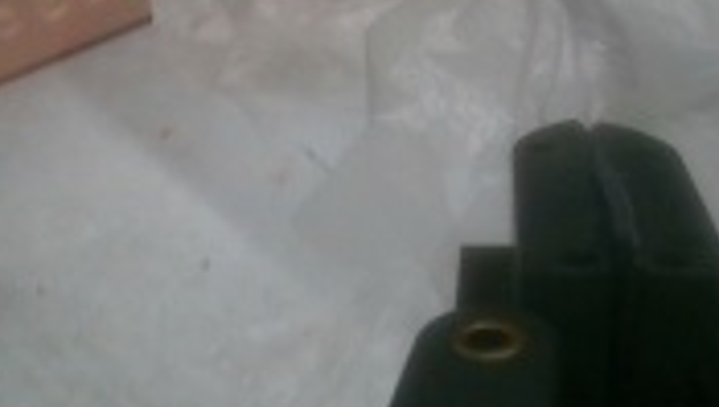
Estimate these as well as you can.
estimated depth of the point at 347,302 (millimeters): 229
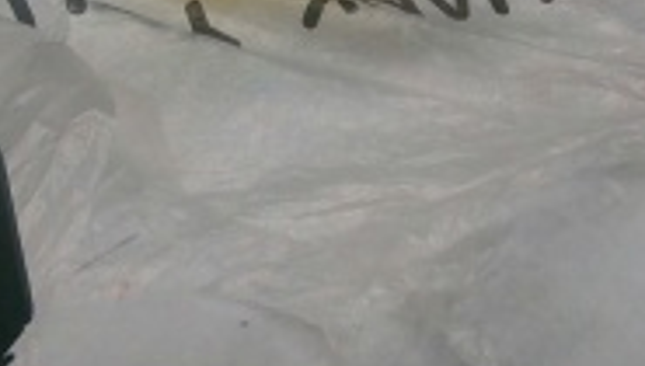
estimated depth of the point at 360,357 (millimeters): 206
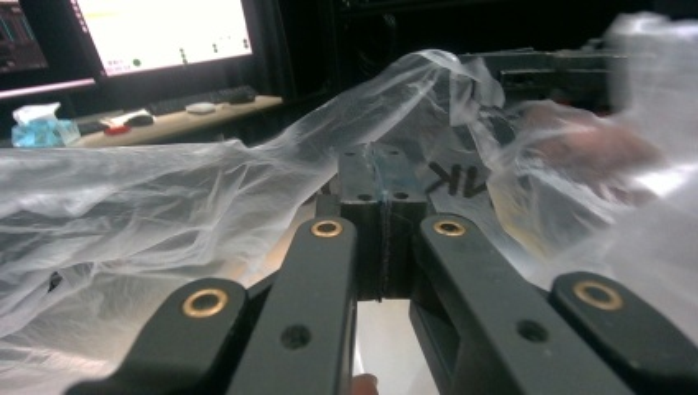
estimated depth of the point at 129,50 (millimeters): 1354
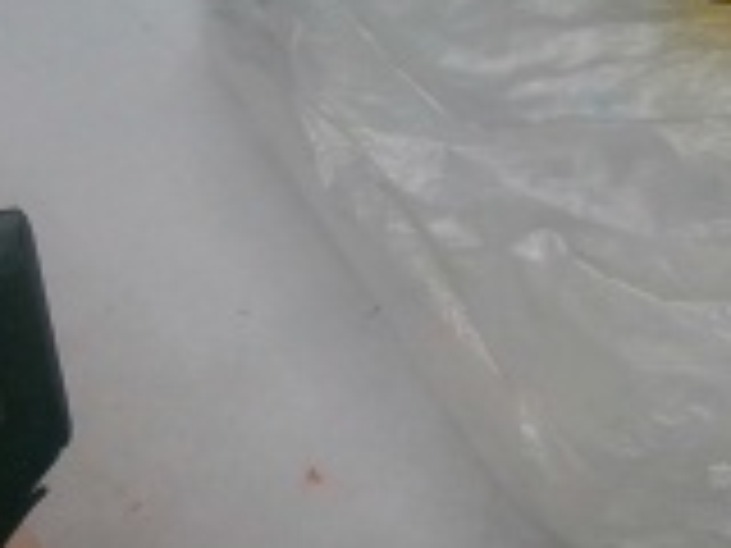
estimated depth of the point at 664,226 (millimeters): 238
